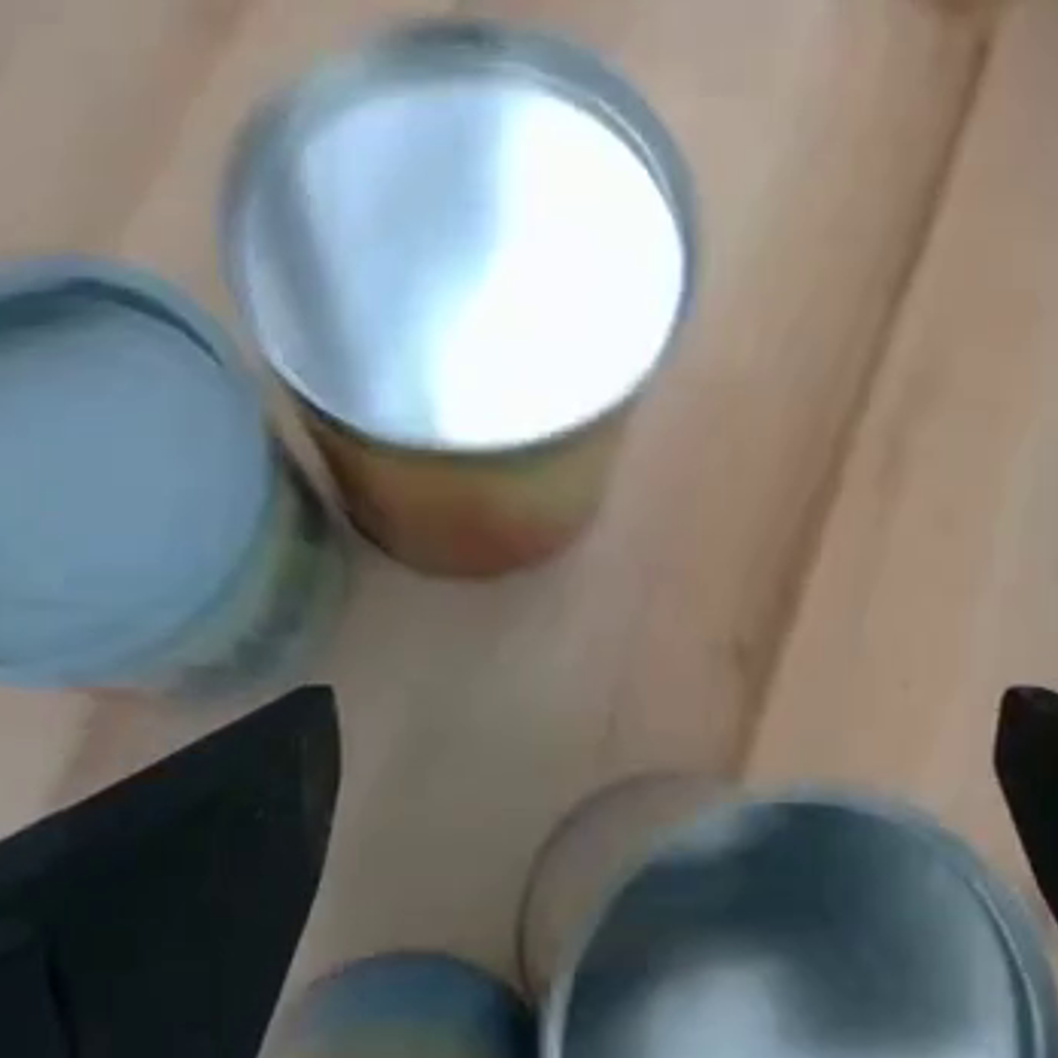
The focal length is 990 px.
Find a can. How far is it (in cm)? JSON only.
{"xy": [460, 193], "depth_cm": 13.6}
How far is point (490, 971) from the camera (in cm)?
21.0
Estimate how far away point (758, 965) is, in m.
0.124
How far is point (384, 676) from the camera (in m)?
0.220
